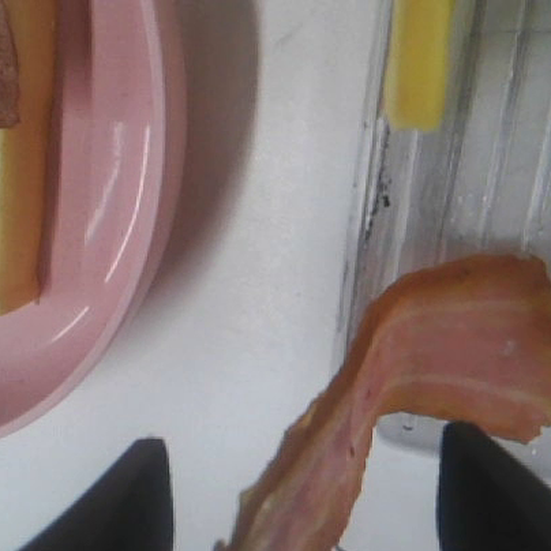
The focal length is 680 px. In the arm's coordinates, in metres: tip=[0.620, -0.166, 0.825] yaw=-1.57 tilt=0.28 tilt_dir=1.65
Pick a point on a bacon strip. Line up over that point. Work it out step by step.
Bacon strip: at (456, 368)
Going straight down, the gripper lands at: (293, 480)
Error right in the picture ≈ 0.026 m
Error up in the picture ≈ -0.006 m (measured parallel to the ground, though from here the point appears above the landing spot)
Picture right, in the arm's axes = (cos(yaw), sin(yaw)) = (cos(-1.57), sin(-1.57)) = (0.001, -1.000)
Picture up, in the arm's axes = (-sin(yaw), cos(yaw)) = (1.000, 0.001)
Move = error right · picture right + error up · picture up = 0.026 · (0.001, -1.000) + (-0.006) · (1.000, 0.001) = (-0.006, -0.026) m
Goal = tip + move = (0.620, -0.166) + (-0.006, -0.026) = (0.614, -0.192) m
Distance to move = √((-0.006)² + (-0.026)²) = 0.027 m
Lined up to begin with (within 0.02 m)? 0.027 ≥ 0.02, so no
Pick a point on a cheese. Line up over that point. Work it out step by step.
Cheese: at (419, 60)
Going straight down, the gripper lands at: (293, 480)
Error right in the picture ≈ 0.016 m
Error up in the picture ≈ 0.070 m
Picture right, in the arm's axes = (cos(yaw), sin(yaw)) = (cos(-1.57), sin(-1.57)) = (0.001, -1.000)
Picture up, in the arm's axes = (-sin(yaw), cos(yaw)) = (1.000, 0.001)
Move = error right · picture right + error up · picture up = 0.016 · (0.001, -1.000) + 0.070 · (1.000, 0.001) = (0.070, -0.016) m
Goal = tip + move = (0.620, -0.166) + (0.070, -0.016) = (0.690, -0.182) m
Distance to move = √(0.070² + (-0.016)²) = 0.072 m
Lined up to begin with (within 0.02 m)? 0.072 ≥ 0.02, so no
